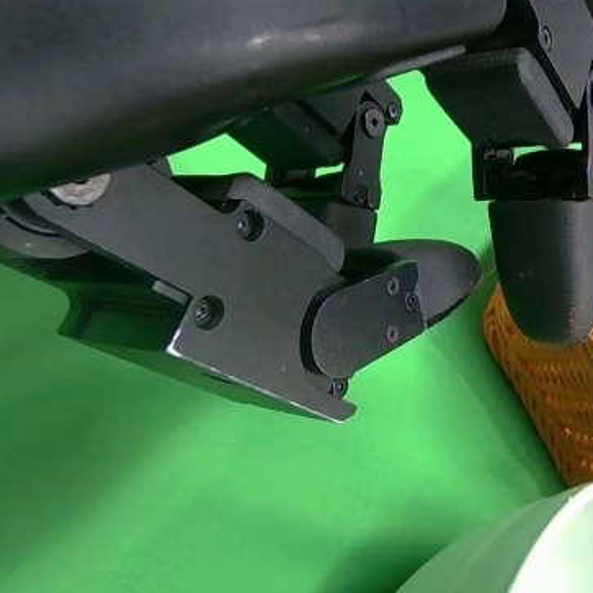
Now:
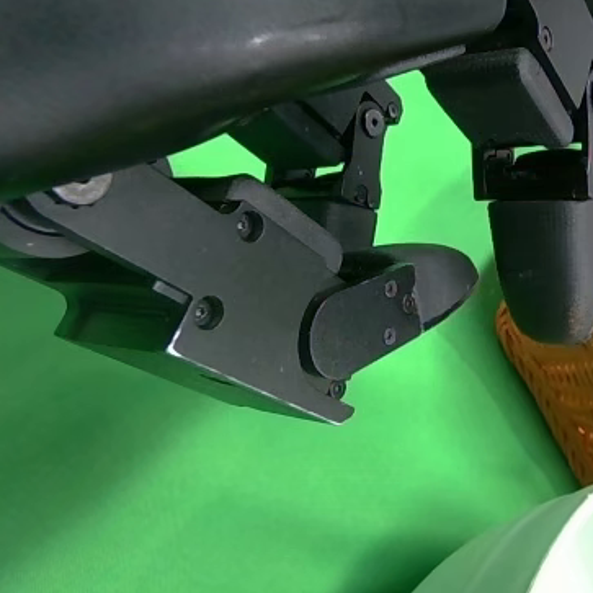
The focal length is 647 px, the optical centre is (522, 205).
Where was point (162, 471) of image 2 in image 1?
[140, 473]
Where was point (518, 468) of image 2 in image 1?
[505, 468]
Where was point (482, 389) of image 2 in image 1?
[469, 389]
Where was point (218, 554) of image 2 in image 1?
[197, 557]
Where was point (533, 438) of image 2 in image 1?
[520, 438]
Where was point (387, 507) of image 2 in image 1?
[371, 508]
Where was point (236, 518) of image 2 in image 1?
[216, 520]
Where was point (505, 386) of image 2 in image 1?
[492, 386]
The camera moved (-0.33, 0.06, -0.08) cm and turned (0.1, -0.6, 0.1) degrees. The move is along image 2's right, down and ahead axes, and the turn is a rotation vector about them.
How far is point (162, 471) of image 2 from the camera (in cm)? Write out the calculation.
Match in image 1: (140, 473)
Lens distortion: too large to triangulate
Estimated depth: about 17.8 cm
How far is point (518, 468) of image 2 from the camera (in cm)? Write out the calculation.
Match in image 1: (505, 468)
Lens distortion: small
With the camera's turn undone = (505, 468) rotated by (-0.1, 0.6, -0.1) degrees = (512, 469)
Parallax in x = 512 - 518 = -6 px, too small to triangulate
Estimated depth: about 31.3 cm
